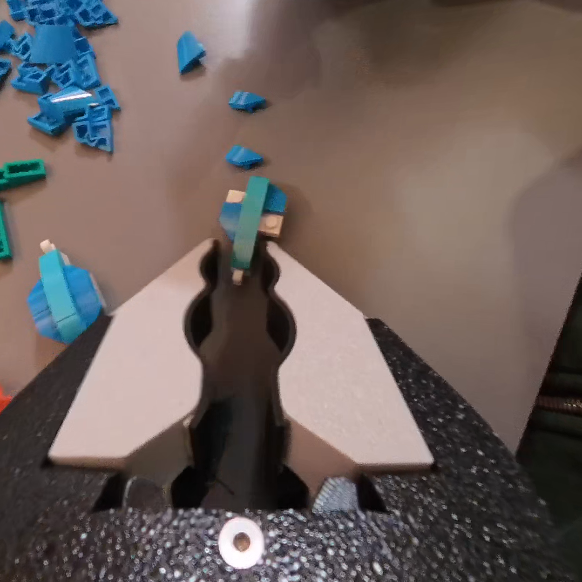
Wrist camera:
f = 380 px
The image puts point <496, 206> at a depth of 17.2 cm.
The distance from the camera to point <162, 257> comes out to 15.0 cm.
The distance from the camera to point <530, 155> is 18.0 cm.
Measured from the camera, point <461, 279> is 16.1 cm away.
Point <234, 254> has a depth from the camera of 13.8 cm.
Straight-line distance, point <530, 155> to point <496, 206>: 3.1 cm.
